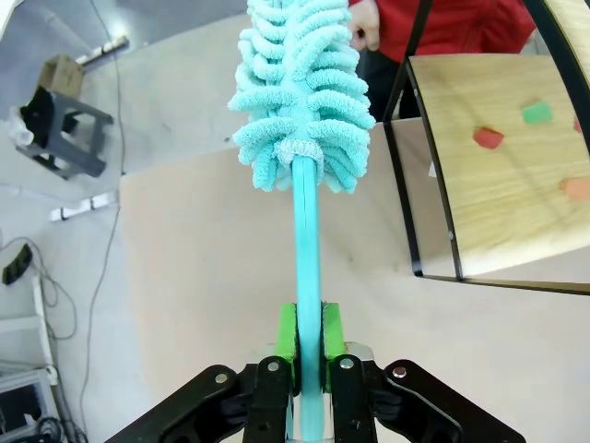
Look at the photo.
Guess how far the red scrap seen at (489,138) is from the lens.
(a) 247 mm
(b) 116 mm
a

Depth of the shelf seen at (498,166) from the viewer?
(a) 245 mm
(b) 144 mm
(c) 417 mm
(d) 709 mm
a

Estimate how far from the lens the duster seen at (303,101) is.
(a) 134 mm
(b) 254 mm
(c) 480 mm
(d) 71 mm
a

